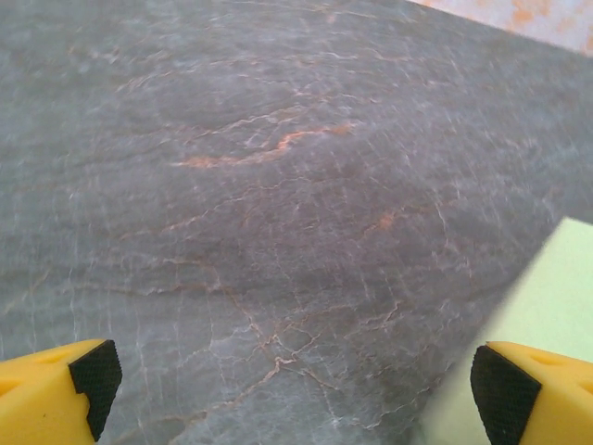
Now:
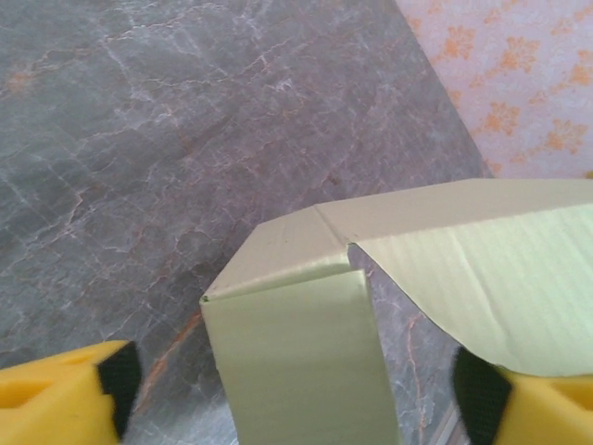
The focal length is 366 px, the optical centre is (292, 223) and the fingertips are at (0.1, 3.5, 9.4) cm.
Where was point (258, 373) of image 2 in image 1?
out of view
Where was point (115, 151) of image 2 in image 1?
[425, 281]
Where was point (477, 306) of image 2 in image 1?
out of view
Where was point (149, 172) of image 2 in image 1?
[442, 305]
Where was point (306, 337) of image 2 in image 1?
out of view
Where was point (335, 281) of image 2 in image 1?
out of view
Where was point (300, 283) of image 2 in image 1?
out of view
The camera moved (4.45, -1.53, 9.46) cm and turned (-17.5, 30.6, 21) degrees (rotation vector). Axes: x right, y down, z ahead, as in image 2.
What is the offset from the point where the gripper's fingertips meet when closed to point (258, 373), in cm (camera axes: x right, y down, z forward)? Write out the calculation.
In image 1: out of view, so can't triangulate
Estimated depth ≈ 8.7 cm
Right of the camera = (x − centre x) × depth ÷ focal length = (258 − 292) × 8.7 ÷ 366 = -0.8 cm
Down from the camera = (y − centre y) × depth ÷ focal length = (373 − 223) × 8.7 ÷ 366 = 3.6 cm
From the fingertips = (right, down, depth) − fingertips = (-0.8, 3.6, 8.7) − (0.1, 3.5, 9.4) = (-0.9, 0.1, -0.7) cm
Would closing now pinch that exact spot? yes
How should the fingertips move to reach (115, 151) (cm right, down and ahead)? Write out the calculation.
In image 1: (425, 281)
Lens distortion: small
Corrected for the turn = (425, 281) rotated by (17.5, -30.6, -21) degrees = (217, 154)
Parallax in x = 217 − 115 = 102 px
Pixels from centre = 217 − 292 = -75 px
Depth = (focal length × move right − pixels from centre × move ahead) ÷ parallax = (366 × 4.45 − (-75) × 9.46) ÷ 102 = (1628.7 − (-709.5)) ÷ 102 = 2338.2 ÷ 102 = 22.9 cm
Right of the camera = (x − centre x) × depth ÷ focal length = (115 − 292) × 22.9 ÷ 366 = -11.1 cm
Down from the camera = (y − centre y) × depth ÷ focal length = (151 − 223) × 22.9 ÷ 366 = -4.5 cm
From the fingertips = (right, down, depth) − fingertips = (-11.1, -4.5, 22.9) − (0.1, 3.5, 9.4) = (-11.2, -8.0, 13.5) cm
Would closing now pinch that exact spot? no
